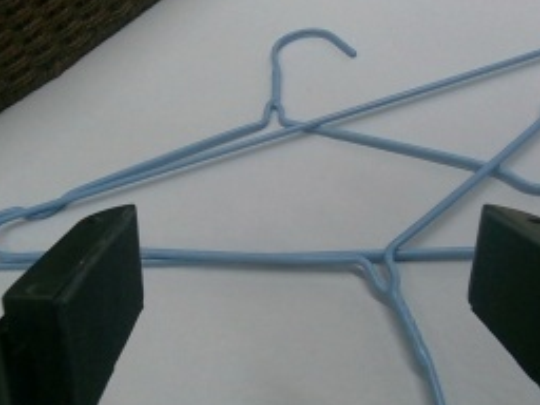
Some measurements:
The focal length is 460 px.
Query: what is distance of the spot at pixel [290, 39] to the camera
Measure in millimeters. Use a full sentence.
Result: The spot at pixel [290, 39] is at a depth of 344 millimeters.
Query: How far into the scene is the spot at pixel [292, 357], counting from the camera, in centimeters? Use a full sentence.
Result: In this image, the depth of the spot at pixel [292, 357] is roughly 19.3 centimeters.
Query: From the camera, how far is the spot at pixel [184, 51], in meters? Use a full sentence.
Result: Relative to the camera, the spot at pixel [184, 51] sits at a depth of 0.360 meters.
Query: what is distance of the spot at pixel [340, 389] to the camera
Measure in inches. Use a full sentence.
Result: The z-distance from the camera to the spot at pixel [340, 389] is 7.1 inches.
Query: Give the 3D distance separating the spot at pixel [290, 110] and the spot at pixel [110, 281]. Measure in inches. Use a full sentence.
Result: The vector from the spot at pixel [290, 110] to the spot at pixel [110, 281] has a length of 9.0 inches.
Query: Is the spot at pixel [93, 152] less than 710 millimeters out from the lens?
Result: yes
